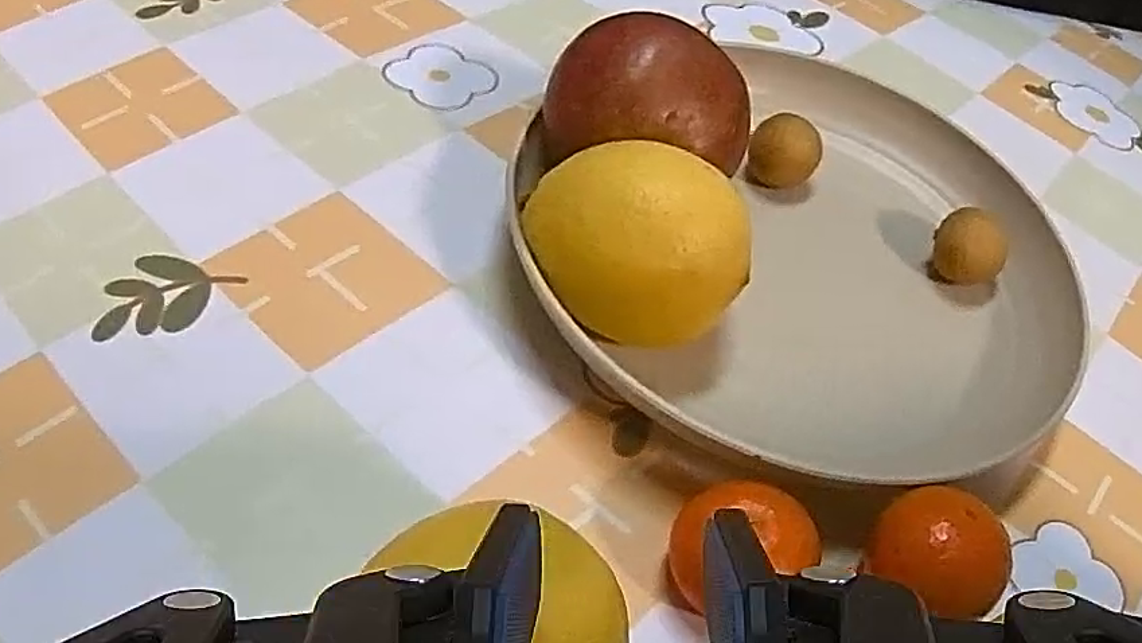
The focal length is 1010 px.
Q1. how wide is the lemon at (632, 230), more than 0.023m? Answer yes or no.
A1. yes

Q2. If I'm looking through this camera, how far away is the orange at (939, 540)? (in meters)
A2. I'd estimate 0.231m.

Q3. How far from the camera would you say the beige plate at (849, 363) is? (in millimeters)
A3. Estimated at 306mm.

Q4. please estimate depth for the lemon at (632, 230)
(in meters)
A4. Estimated at 0.261m.

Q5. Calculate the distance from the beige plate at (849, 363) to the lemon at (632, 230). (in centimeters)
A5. About 9.0cm apart.

